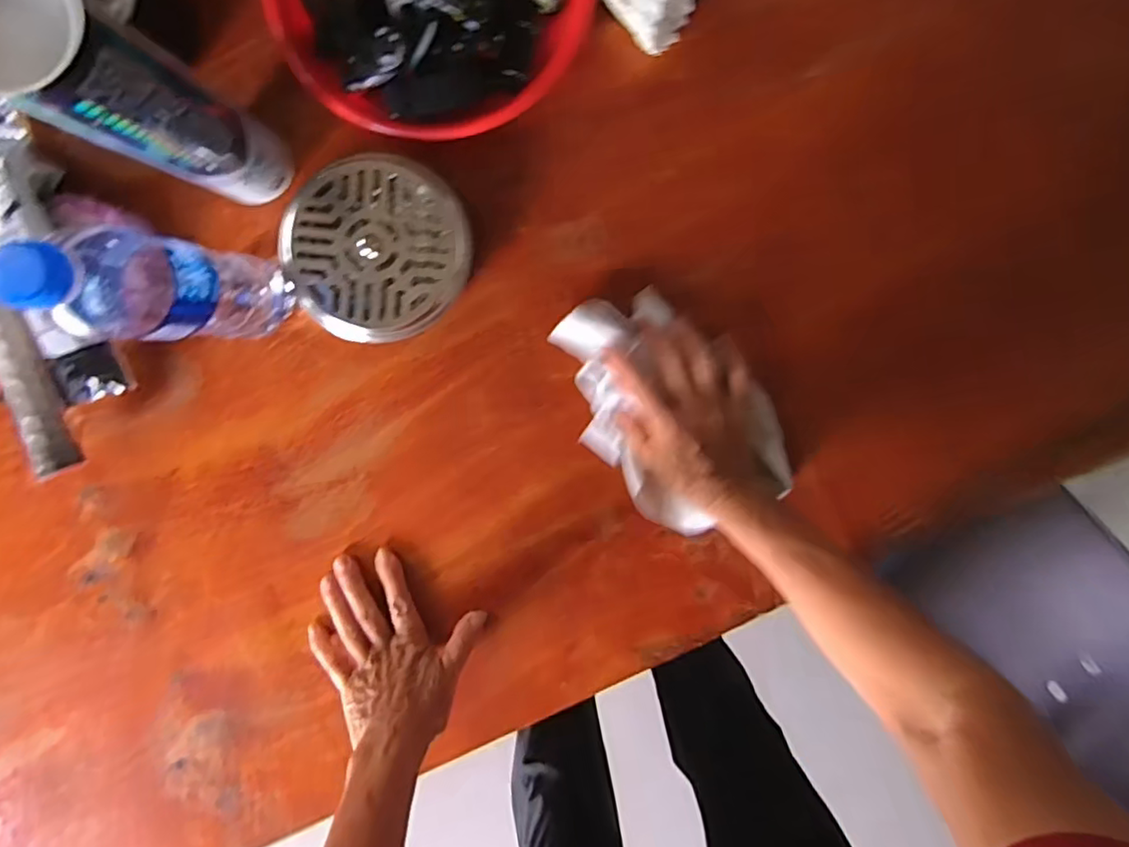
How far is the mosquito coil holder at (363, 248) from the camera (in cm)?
48.4
